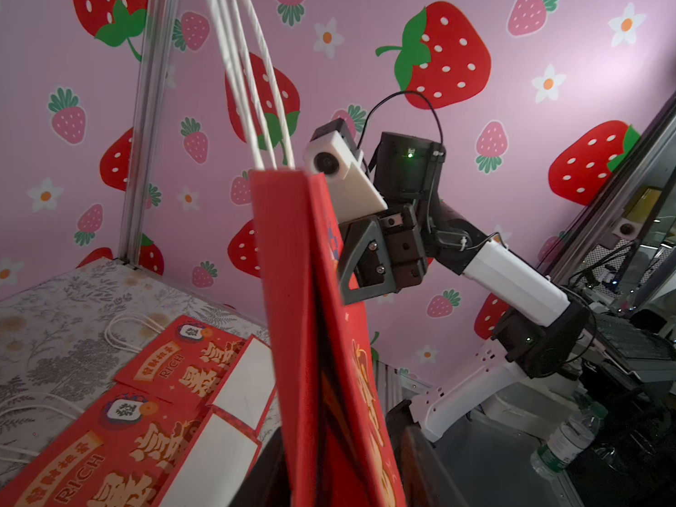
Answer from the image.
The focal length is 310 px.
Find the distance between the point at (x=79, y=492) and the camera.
Its depth is about 39.4 centimeters.
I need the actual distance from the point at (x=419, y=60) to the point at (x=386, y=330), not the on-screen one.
Just about 57.9 centimeters.
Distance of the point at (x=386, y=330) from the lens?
It's about 79.6 centimeters away.
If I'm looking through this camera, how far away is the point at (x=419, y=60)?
The depth is 59.0 centimeters.
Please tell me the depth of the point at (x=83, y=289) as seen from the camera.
The point at (x=83, y=289) sits about 68.0 centimeters away.
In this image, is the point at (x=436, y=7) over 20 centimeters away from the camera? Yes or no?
yes
